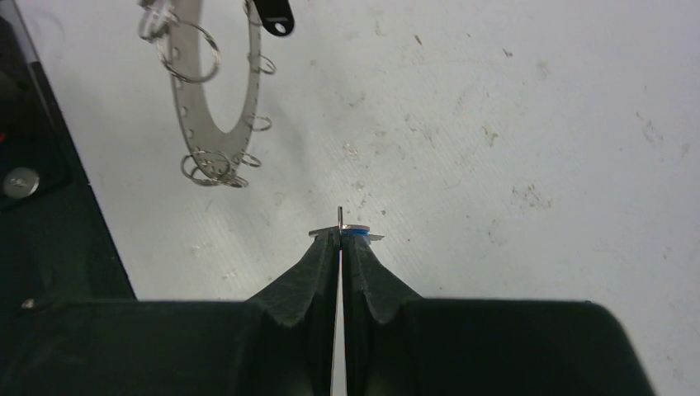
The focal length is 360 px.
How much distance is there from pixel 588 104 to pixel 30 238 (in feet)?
1.75

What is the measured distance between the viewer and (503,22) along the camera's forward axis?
1.224 feet

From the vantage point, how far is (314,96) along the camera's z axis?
0.35m

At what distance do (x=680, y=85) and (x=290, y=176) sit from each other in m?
0.40

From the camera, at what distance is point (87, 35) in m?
0.36

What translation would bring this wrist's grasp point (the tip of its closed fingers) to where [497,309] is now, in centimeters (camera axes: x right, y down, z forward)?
(1.7, -0.8, -11.6)

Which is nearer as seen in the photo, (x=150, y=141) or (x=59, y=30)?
(x=150, y=141)

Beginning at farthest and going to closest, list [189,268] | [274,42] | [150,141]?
1. [274,42]
2. [150,141]
3. [189,268]

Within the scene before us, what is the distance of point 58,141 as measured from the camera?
33.4cm

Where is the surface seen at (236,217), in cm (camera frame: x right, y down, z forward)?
(-9.9, 1.8, 32.1)

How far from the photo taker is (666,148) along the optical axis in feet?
1.12

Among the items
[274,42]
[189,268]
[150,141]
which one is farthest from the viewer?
[274,42]

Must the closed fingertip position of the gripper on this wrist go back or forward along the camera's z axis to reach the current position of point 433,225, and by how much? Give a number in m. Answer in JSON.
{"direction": "forward", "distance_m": 0.172}

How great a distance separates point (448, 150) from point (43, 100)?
394mm

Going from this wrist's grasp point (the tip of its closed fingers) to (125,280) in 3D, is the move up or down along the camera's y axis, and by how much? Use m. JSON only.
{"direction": "down", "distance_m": 0.054}

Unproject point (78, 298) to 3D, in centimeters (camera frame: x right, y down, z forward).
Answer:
(-22.8, 8.5, 30.0)

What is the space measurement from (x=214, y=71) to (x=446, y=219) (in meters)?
0.26

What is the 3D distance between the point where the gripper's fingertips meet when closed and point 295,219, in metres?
0.18

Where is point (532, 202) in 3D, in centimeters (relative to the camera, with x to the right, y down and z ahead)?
(17.0, 0.5, 32.7)

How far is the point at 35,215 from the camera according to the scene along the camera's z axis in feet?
1.04

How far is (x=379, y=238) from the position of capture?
1.068ft

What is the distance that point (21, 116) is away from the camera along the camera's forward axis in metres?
0.33

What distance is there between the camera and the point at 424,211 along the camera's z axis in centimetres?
32.4

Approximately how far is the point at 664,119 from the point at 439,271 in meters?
0.28

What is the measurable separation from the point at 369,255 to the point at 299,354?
0.183ft

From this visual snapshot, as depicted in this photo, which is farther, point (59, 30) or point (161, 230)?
point (59, 30)

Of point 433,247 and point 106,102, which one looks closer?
point 433,247
